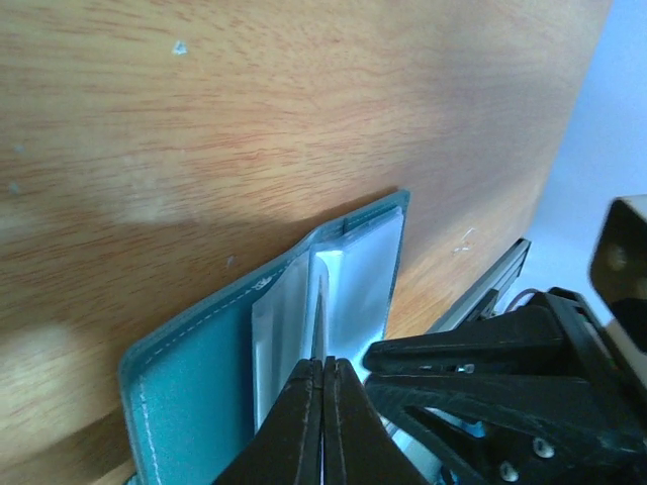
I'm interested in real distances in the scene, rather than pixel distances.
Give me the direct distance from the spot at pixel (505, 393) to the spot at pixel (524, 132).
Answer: around 31.4 cm
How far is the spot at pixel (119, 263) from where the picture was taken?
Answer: around 9.4 cm
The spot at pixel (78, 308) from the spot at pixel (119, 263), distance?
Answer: around 1.3 cm
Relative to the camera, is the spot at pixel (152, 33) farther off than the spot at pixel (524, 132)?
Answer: nope
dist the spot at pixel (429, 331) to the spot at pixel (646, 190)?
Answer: around 46.8 cm
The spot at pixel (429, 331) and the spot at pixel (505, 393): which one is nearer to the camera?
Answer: the spot at pixel (505, 393)
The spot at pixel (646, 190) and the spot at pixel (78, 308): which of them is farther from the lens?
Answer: the spot at pixel (646, 190)
